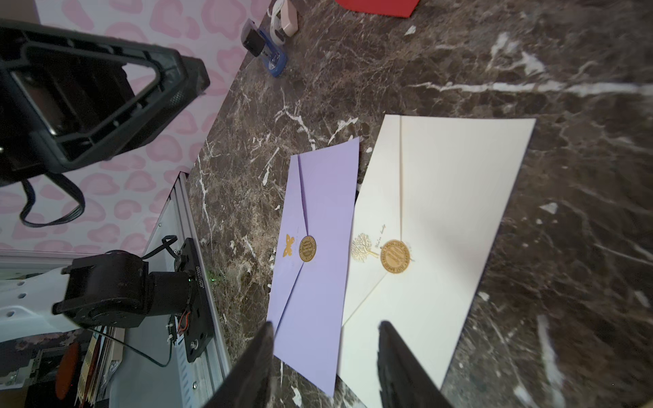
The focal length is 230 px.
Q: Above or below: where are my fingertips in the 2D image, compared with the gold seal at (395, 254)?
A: below
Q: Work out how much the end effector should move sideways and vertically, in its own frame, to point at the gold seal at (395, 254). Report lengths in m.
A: right by 0.058, down by 0.030
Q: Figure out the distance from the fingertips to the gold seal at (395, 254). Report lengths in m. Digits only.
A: 0.110
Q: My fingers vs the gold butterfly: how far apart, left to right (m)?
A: left by 0.044
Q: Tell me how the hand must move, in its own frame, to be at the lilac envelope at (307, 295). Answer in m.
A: left by 0.019, down by 0.098, forward by 0.111
